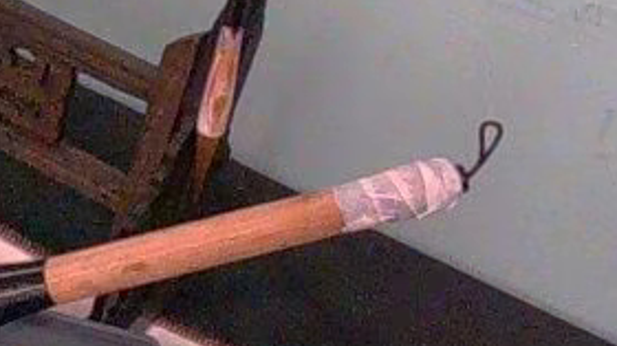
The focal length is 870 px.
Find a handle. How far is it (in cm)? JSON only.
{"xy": [410, 192], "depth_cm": 23.3}
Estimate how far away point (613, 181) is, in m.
0.443
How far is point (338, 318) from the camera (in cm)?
39.7
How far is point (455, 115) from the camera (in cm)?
45.4
